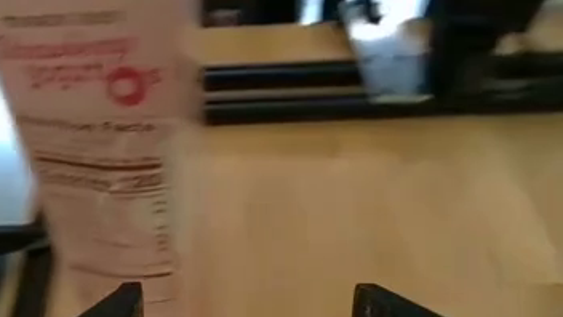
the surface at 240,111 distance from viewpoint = 493 mm
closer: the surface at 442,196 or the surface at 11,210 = the surface at 442,196
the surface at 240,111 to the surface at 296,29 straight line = 170 mm
